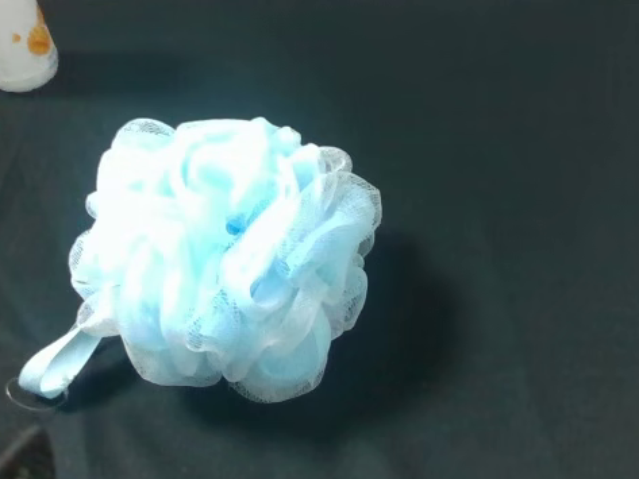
Is the loofah at 228,273 out past 30in from the camera? Yes or no?
Answer:
No
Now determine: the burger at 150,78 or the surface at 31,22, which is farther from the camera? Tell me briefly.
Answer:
I can't tell, because I don't see any burger.
